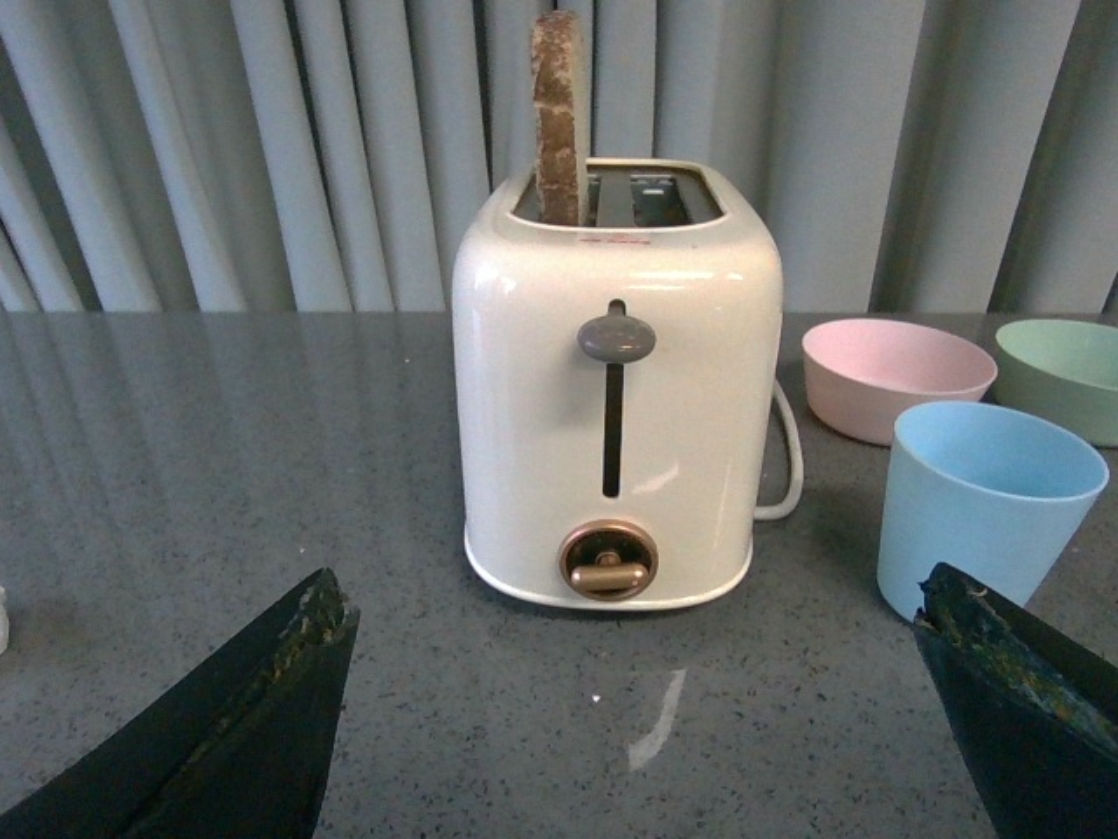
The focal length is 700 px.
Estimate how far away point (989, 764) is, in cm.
8.5
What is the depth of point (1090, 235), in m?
0.598
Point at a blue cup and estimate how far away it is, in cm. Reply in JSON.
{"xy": [1000, 472], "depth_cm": 30.6}
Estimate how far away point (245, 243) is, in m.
0.634
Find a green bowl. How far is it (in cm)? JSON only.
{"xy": [1050, 350], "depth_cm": 49.5}
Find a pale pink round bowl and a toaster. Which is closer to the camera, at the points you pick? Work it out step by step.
Pale pink round bowl: at (863, 385), depth ≈ 40.4 cm
Toaster: at (615, 339), depth ≈ 20.5 cm
Depths: 20.5 < 40.4
Closer to the camera: toaster
